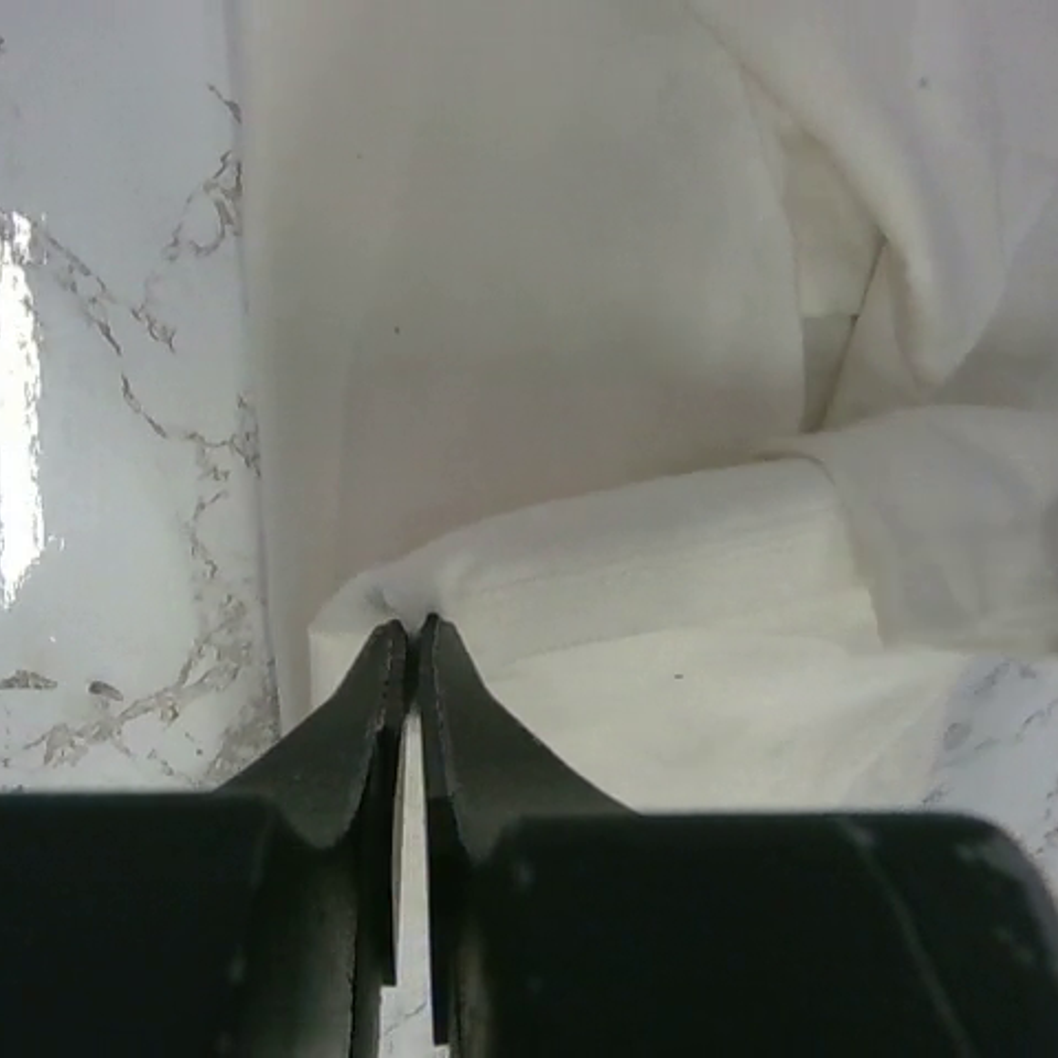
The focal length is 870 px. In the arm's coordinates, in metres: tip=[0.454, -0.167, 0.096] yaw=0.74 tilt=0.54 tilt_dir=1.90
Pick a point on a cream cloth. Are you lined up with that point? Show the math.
Cream cloth: pixel (587, 375)
Spot straight below the gripper: (343, 488)
Error right in the image ≈ 0.064 m
Error up in the image ≈ 0.026 m
Image right, in the arm's axes = (cos(yaw), sin(yaw)) = (cos(0.74), sin(0.74)) = (0.738, 0.674)
Image up, in the arm's axes = (-sin(yaw), cos(yaw)) = (-0.674, 0.738)
Move = error right × image right + error up × image up = 0.064 × (0.738, 0.674) + 0.026 × (-0.674, 0.738) = (0.030, 0.062) m
New position = tip + move = (0.454, -0.167) + (0.030, 0.062) = (0.484, -0.105) m
Length of the move = √(0.030² + 0.062²) = 0.069 m
Lined up (within 0.02 m)? 0.069 ≥ 0.02, so no
